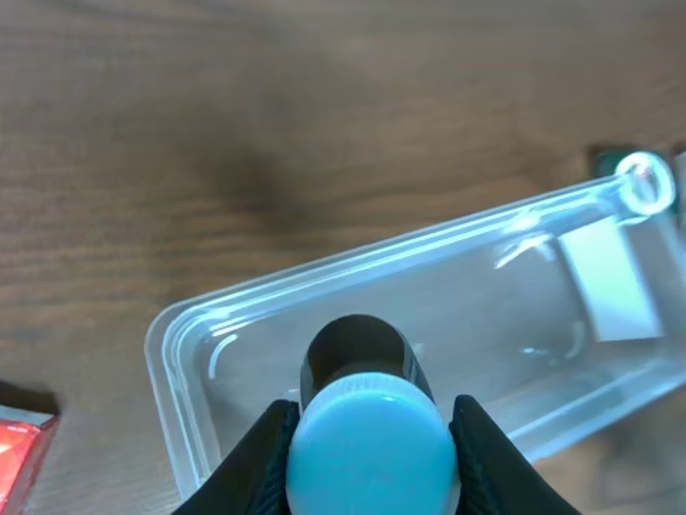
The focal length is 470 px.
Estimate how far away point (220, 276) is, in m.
0.315
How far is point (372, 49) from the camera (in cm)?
39.0
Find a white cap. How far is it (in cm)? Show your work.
Pixel: (372, 458)
Edge pixels: (292, 443), (453, 443)
Size in the image = 453 − 292 = 161 px
Real size ≈ 2.8 cm
Depth = focal length × real size ÷ size in the image = 470 × 2.8 ÷ 161 = 8.2 cm
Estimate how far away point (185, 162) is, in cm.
32.6
